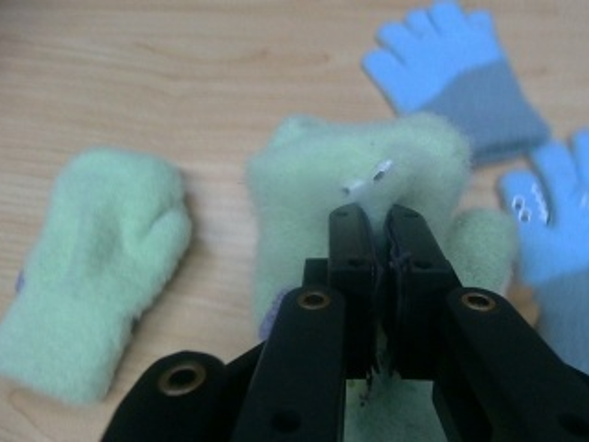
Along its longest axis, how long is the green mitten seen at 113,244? 0.110 meters.
